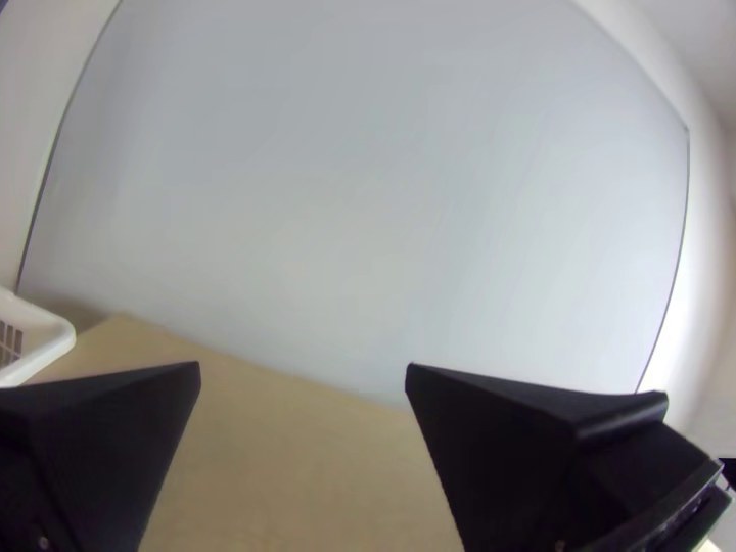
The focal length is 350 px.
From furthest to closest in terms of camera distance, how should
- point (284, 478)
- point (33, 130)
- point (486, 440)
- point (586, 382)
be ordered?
1. point (586, 382)
2. point (33, 130)
3. point (284, 478)
4. point (486, 440)

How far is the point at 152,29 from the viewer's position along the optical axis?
52.5cm

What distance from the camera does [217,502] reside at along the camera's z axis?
228 mm

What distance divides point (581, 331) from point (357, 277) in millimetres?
640

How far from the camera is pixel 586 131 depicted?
2.485 ft

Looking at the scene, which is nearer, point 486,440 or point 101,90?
point 486,440

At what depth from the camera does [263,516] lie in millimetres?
236

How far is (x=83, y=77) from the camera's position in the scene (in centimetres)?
50.3

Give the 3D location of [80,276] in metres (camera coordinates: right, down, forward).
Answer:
(-0.603, -0.002, 0.566)

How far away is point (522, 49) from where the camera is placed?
694 millimetres

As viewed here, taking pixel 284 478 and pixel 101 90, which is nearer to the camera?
pixel 284 478

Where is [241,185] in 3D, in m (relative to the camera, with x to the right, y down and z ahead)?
(-0.231, -0.172, 0.615)

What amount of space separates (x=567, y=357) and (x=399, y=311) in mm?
519

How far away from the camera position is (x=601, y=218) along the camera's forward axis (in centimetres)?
79.7

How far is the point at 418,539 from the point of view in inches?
10.82

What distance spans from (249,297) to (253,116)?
35.5cm

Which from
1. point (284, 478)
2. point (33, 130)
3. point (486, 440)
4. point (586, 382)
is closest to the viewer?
point (486, 440)

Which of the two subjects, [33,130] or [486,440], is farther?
[33,130]

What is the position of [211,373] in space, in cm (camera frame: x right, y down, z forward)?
(-21.5, 13.7, 44.3)

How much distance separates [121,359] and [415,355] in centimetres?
55.7

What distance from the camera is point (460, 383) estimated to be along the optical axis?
83 millimetres

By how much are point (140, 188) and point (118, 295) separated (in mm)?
229

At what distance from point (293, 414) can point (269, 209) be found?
1.238 ft
